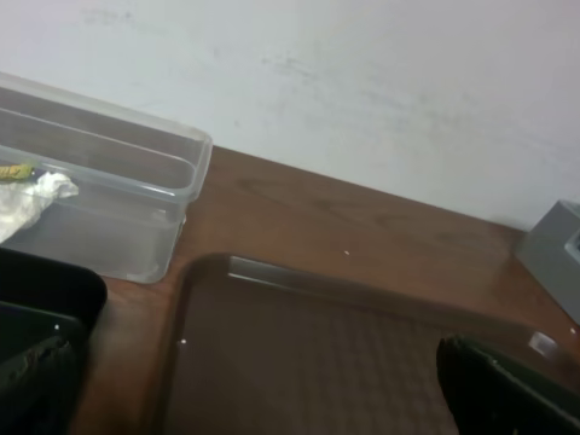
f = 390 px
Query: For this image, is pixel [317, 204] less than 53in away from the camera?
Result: yes
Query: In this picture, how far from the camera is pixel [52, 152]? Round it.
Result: about 15in
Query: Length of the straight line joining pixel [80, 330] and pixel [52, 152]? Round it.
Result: about 8in
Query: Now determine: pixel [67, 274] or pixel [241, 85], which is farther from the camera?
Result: pixel [241, 85]
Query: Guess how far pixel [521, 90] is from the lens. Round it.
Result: about 24in
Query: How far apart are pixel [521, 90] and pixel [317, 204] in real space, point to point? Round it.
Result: about 14in
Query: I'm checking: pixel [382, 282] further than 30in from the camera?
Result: no
